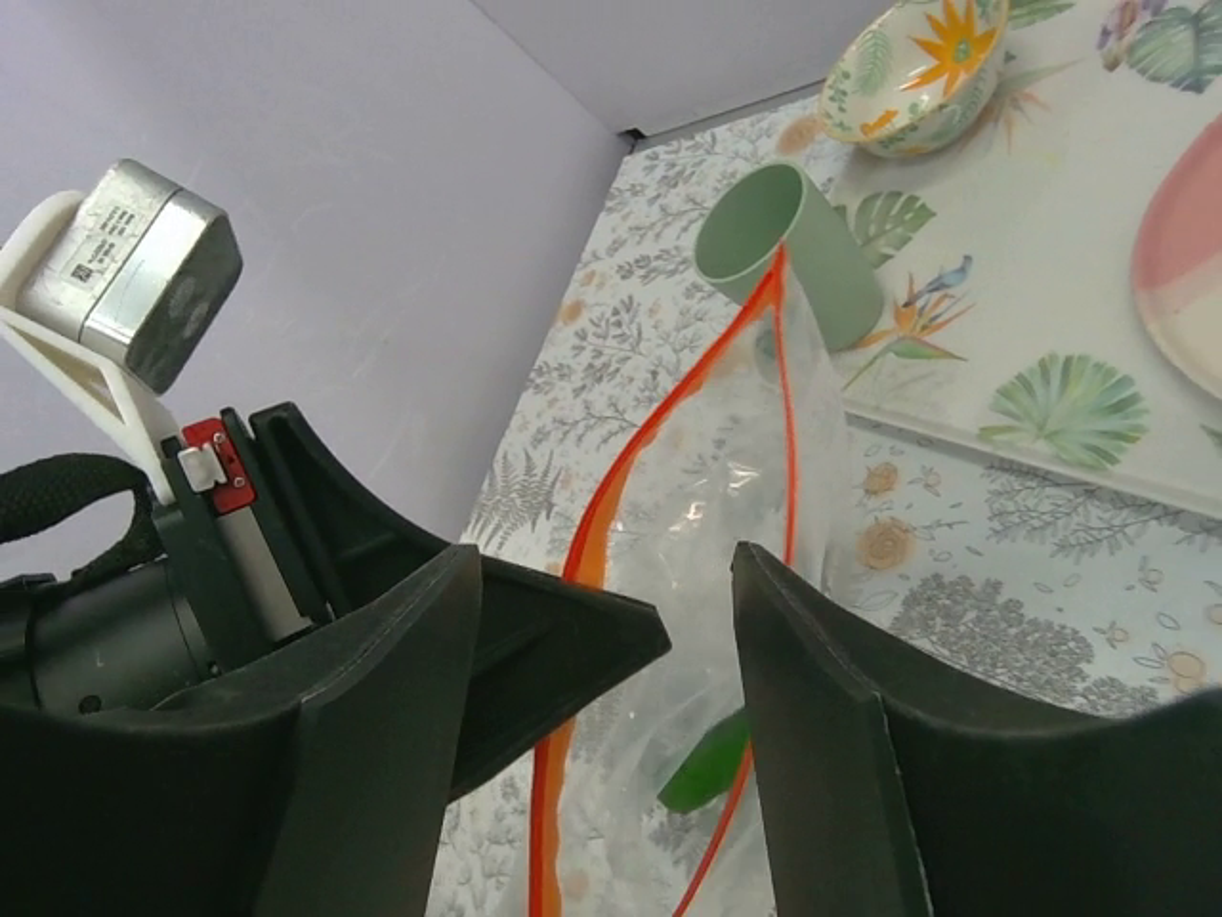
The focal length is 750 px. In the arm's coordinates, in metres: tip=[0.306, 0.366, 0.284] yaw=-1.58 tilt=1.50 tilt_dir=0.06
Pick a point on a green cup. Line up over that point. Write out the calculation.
Green cup: pixel (774, 205)
Spot straight below the gripper: (1059, 777)
Gap right in the image ≈ -0.031 m
Gap up in the image ≈ 0.308 m
Image right, in the arm's axes = (cos(yaw), sin(yaw)) = (cos(-1.58), sin(-1.58)) = (-0.009, -1.000)
Image up, in the arm's axes = (-sin(yaw), cos(yaw)) = (1.000, -0.009)
Move = gap right * image right + gap up * image up = -0.031 * (-0.009, -1.000) + 0.308 * (1.000, -0.009) = (0.308, 0.028) m
Target = tip + move = (0.306, 0.366) + (0.308, 0.028) = (0.614, 0.394) m
Distance to move = sqrt(0.308^2 + 0.028^2) = 0.309 m
Lined up already (within 0.02 m)? 0.309 >= 0.02, so no
